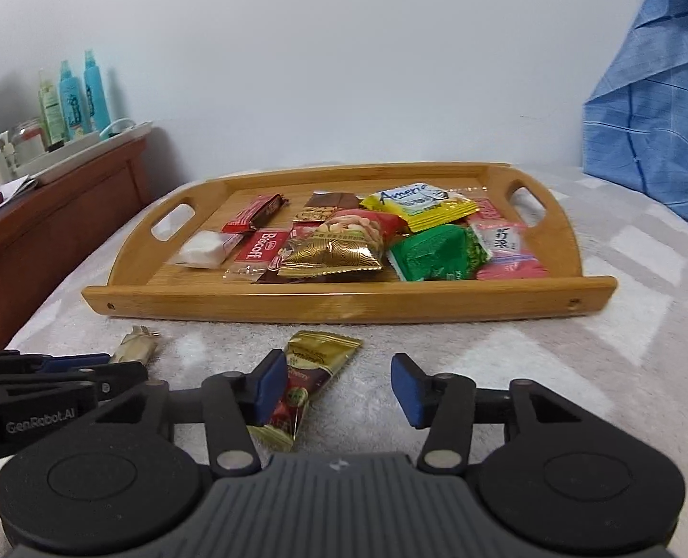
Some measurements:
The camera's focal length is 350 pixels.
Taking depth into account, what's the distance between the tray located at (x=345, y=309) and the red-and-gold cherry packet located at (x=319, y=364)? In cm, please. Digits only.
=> 3.8
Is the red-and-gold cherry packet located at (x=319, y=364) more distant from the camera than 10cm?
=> Yep.
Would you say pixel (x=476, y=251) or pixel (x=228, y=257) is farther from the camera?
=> pixel (x=228, y=257)
